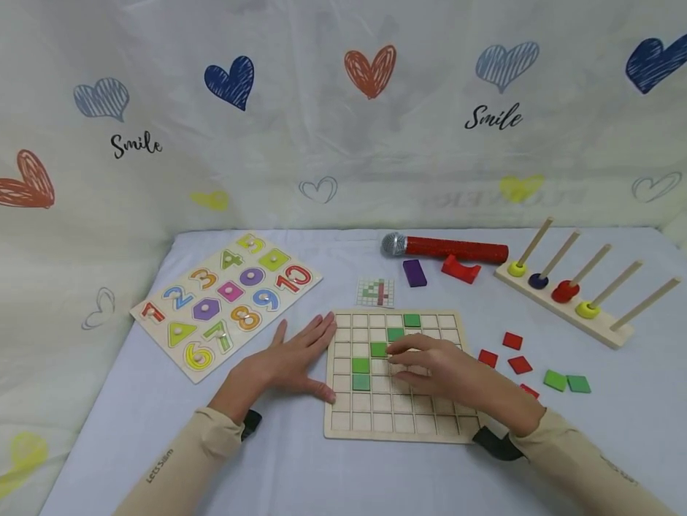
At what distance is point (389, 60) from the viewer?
509 mm

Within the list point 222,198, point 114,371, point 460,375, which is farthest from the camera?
point 222,198

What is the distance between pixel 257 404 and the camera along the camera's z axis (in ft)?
1.65

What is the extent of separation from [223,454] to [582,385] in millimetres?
495

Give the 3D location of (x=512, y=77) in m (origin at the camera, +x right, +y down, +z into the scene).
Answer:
(0.247, -0.294, 0.519)

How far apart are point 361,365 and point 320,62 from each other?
0.51 m

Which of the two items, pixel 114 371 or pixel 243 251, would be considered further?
pixel 243 251

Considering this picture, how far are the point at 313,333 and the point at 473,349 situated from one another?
0.836 ft

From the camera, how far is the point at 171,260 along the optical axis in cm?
71.9

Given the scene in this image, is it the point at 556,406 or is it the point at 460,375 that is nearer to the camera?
the point at 460,375

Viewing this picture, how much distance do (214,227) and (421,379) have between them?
55.4cm

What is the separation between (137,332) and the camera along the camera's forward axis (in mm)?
594

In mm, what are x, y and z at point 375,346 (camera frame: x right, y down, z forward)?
(50, 159, 557)

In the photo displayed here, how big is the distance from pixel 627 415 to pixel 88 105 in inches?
34.54

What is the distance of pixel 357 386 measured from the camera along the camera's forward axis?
1.679 feet

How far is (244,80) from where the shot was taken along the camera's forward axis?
530 mm

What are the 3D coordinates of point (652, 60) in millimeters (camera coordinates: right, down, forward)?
(424, -301, 495)

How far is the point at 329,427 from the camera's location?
18.77 inches

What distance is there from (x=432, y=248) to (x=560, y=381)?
0.30 m

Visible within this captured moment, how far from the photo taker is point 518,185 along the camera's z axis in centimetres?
66.9

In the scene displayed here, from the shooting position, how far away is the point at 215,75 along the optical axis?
1.705ft

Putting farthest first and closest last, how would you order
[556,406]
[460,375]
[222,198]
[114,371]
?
1. [222,198]
2. [114,371]
3. [556,406]
4. [460,375]

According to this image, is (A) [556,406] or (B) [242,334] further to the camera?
(B) [242,334]
